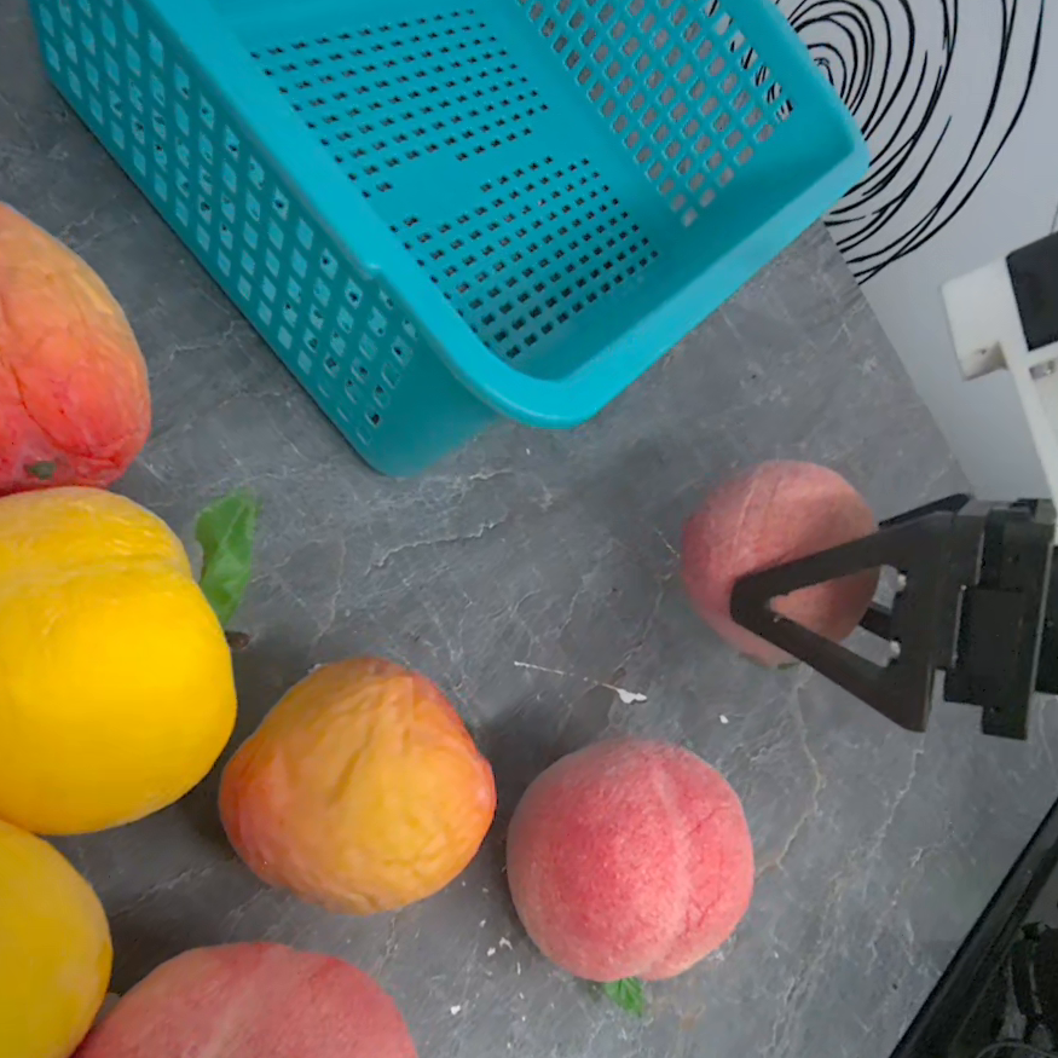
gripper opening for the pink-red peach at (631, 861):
7.8 centimetres
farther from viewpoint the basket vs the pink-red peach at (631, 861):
The basket
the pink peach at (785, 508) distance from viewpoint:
30.7 centimetres
